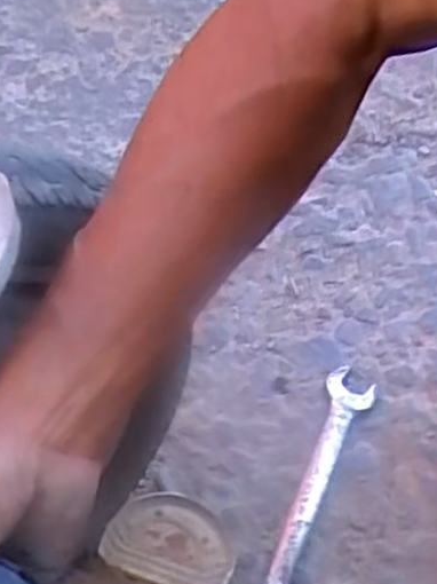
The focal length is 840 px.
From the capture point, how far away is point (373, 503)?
2.052 ft

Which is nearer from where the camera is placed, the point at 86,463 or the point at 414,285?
the point at 86,463

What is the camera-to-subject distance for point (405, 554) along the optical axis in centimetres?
60.2

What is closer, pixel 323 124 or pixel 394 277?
pixel 323 124

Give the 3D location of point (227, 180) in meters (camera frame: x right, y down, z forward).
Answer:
(0.004, -0.048, 0.363)

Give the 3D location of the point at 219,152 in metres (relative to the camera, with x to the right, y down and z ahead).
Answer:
(0.000, -0.059, 0.355)

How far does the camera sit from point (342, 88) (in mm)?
362

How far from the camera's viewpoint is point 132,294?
0.359m

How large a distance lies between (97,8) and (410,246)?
1.536 feet

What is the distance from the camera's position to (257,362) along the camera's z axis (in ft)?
2.284

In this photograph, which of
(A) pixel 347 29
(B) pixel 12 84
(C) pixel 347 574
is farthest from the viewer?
(B) pixel 12 84

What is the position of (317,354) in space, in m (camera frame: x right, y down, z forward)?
(0.082, 0.051, 0.698)

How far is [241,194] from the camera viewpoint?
0.369 m

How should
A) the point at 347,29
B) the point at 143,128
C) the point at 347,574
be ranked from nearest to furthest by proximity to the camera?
the point at 347,29 → the point at 143,128 → the point at 347,574

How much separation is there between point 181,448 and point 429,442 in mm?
191

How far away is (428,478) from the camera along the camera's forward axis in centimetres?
63.6

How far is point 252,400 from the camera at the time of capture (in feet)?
2.223

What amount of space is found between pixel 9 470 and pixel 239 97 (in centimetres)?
17.9

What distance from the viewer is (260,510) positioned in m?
0.629

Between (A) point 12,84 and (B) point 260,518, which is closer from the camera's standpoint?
(B) point 260,518

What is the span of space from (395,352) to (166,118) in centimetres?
39.2

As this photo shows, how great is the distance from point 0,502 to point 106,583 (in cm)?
29.5

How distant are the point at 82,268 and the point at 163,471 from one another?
321 millimetres
